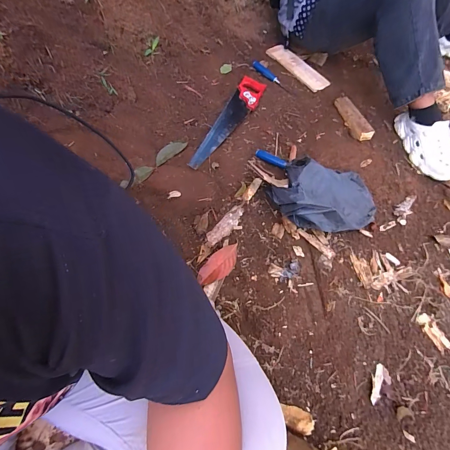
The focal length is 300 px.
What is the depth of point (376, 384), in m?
0.596
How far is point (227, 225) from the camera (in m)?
0.752
